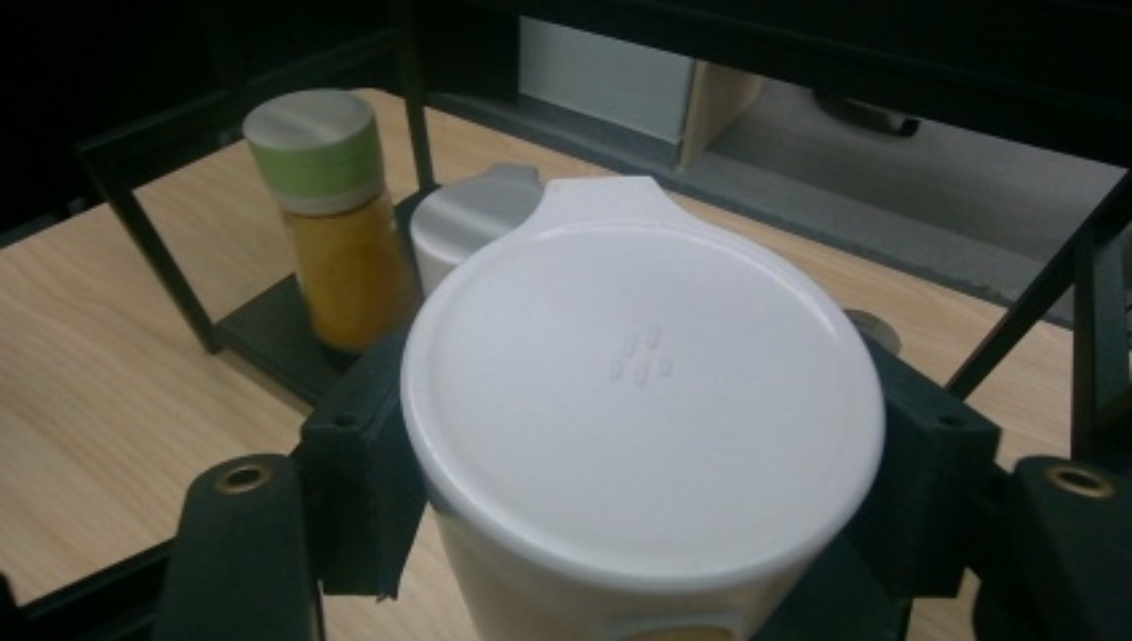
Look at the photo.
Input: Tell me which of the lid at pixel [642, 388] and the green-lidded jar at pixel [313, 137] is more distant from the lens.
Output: The green-lidded jar
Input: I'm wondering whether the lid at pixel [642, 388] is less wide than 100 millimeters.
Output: Yes
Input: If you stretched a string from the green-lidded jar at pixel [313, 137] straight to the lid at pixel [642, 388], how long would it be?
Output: 233 millimeters
